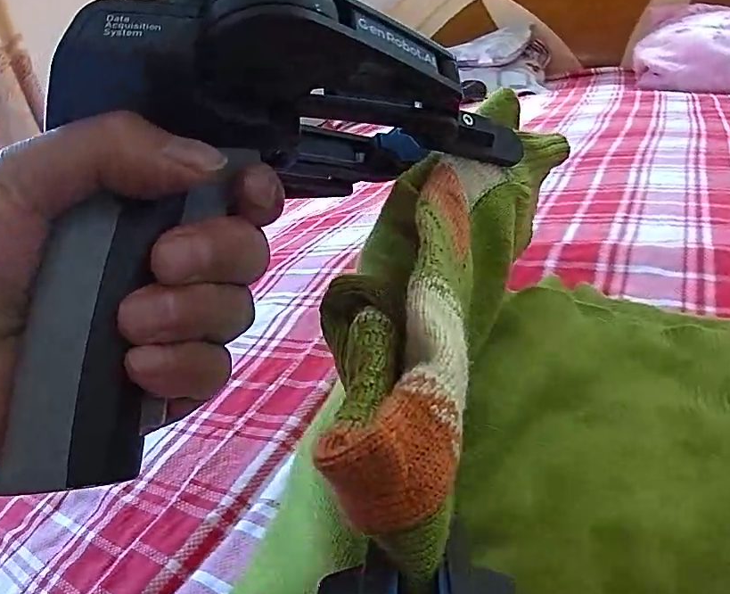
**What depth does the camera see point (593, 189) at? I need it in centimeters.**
The camera is 55.0 centimeters from point (593, 189).

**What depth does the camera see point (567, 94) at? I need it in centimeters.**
The camera is 115.9 centimeters from point (567, 94).

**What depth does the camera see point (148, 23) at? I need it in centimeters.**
The camera is 11.9 centimeters from point (148, 23).

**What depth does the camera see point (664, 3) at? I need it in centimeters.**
The camera is 125.4 centimeters from point (664, 3).

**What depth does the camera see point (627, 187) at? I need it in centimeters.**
The camera is 53.0 centimeters from point (627, 187).

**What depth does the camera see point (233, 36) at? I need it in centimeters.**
The camera is 12.4 centimeters from point (233, 36).

